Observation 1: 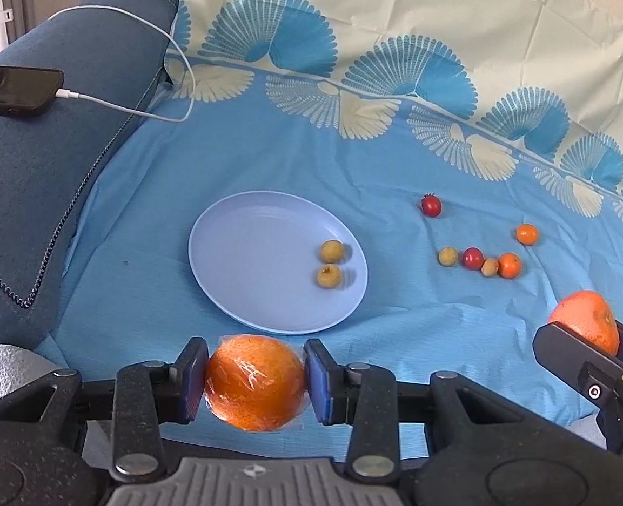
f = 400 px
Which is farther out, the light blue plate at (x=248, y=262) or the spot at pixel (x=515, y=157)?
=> the spot at pixel (x=515, y=157)
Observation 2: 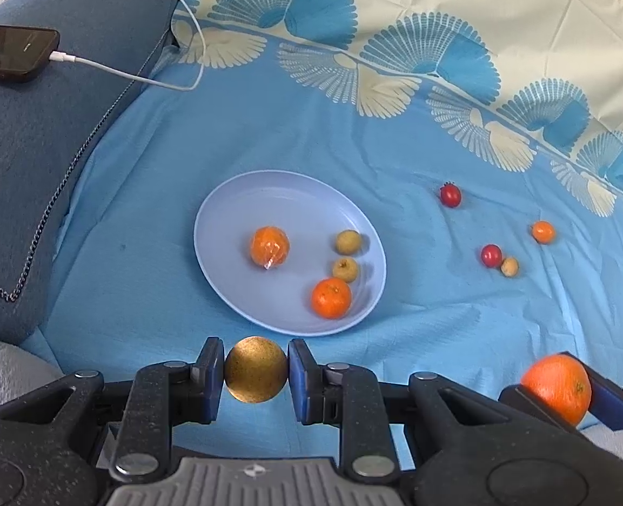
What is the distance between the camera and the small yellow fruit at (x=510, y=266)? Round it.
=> around 49 cm
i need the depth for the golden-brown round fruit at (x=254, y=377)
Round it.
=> around 13 cm
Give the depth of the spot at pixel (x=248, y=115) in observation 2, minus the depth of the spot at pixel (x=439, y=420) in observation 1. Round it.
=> 44 cm
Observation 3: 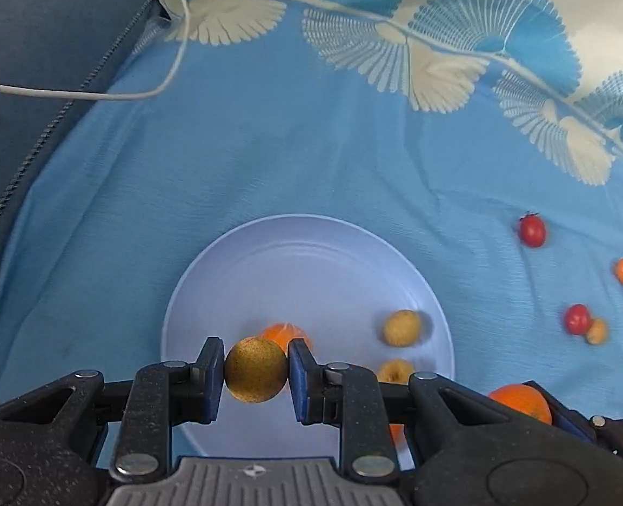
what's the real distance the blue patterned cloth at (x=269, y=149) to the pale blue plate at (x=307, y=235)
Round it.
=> around 10 cm
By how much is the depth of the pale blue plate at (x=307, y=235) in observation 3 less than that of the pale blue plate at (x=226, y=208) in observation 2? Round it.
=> 11 cm
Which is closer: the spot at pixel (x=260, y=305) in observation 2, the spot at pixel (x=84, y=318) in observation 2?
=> the spot at pixel (x=84, y=318) in observation 2
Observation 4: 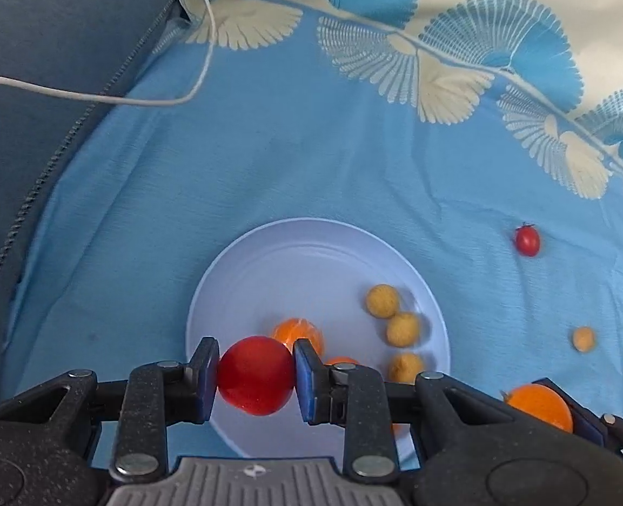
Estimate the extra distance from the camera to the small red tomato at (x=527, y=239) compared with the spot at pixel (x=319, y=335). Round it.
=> around 13 cm
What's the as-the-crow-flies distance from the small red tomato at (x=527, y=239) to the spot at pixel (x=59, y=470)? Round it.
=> around 44 cm
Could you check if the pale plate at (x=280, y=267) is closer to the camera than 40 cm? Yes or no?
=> yes
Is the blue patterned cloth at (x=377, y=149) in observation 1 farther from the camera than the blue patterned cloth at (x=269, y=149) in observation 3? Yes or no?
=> yes
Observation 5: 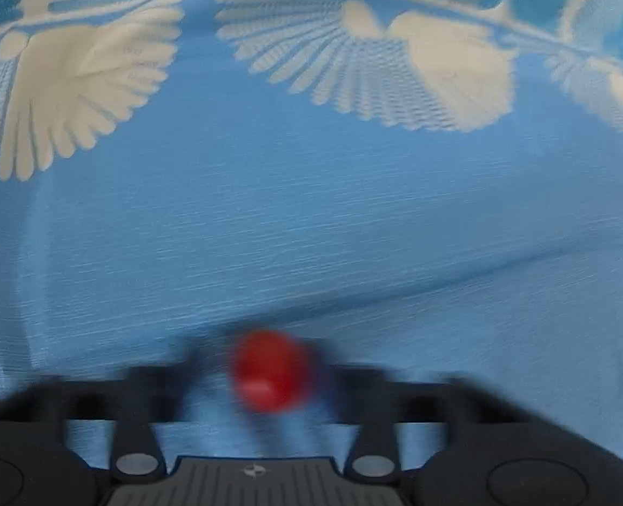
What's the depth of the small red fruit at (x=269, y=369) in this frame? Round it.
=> around 13 cm
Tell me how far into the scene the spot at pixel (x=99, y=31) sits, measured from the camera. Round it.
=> around 23 cm
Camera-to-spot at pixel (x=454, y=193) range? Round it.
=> around 22 cm
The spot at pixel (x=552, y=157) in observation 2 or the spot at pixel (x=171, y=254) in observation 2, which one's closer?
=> the spot at pixel (x=171, y=254) in observation 2
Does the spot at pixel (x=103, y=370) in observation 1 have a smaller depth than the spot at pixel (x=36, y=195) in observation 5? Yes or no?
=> no
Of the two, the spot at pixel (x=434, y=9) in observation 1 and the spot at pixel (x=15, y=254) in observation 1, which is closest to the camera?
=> the spot at pixel (x=15, y=254) in observation 1
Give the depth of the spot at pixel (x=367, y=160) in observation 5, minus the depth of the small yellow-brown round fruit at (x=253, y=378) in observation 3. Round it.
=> 10 cm
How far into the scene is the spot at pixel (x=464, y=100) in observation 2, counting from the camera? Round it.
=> around 69 cm
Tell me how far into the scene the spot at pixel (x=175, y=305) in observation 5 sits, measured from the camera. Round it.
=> around 17 cm
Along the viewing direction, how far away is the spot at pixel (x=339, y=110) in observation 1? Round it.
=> around 67 cm
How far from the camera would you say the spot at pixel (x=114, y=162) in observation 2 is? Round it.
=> around 40 cm
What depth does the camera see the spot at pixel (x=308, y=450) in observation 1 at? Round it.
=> around 32 cm
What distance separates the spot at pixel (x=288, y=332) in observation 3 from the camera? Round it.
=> around 23 cm
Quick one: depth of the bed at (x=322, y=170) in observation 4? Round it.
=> around 37 cm
